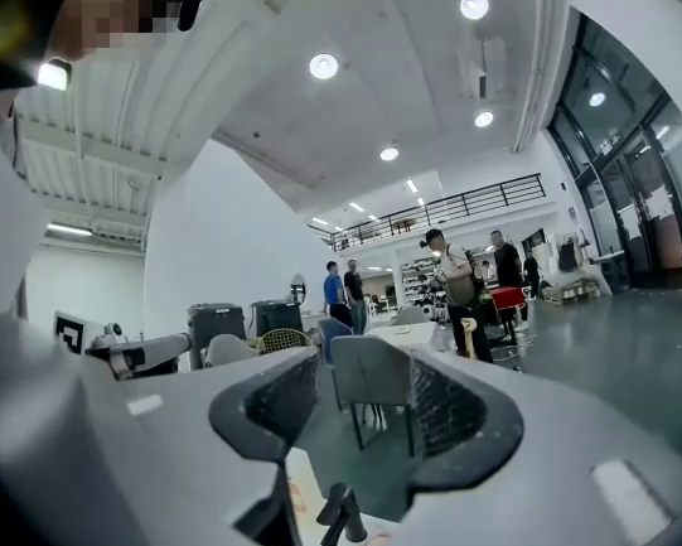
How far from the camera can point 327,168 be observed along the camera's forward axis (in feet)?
20.728

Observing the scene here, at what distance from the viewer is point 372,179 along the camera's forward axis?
6.380m

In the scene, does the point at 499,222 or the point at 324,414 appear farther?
the point at 499,222

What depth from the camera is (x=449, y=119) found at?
3.947m

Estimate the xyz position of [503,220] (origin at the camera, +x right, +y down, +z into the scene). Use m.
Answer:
(4.449, -1.409, 3.988)

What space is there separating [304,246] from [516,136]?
662.7 centimetres

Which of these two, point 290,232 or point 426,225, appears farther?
point 426,225

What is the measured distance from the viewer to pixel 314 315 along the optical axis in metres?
3.607

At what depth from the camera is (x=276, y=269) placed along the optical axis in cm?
321.9

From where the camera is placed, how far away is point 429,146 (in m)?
4.979

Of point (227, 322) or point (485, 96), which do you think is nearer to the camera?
point (227, 322)

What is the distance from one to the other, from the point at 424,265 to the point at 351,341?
205.90 inches

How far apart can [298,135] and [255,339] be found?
5525 mm

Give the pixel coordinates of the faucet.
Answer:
[341,513]

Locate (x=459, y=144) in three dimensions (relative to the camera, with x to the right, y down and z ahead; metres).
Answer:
(3.668, -4.066, 4.512)

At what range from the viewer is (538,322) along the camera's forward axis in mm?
2205

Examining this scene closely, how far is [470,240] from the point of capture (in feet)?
15.694

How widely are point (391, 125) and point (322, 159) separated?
256.7cm
